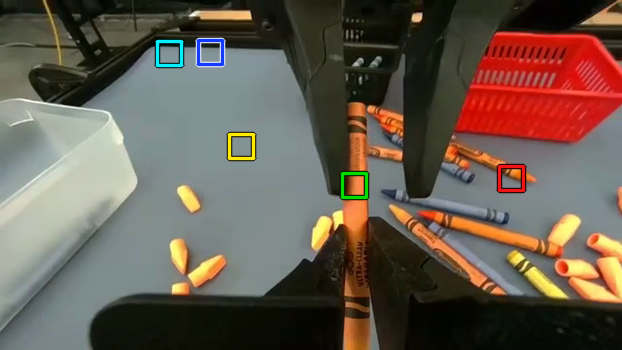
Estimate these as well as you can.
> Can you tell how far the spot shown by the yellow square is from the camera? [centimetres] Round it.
31
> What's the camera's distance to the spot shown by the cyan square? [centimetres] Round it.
48
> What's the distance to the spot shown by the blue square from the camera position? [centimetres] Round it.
47
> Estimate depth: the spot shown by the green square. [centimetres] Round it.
11
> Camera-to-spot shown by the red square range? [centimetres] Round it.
26
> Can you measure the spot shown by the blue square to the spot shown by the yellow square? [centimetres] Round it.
24
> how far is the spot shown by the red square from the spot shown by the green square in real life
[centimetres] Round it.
21
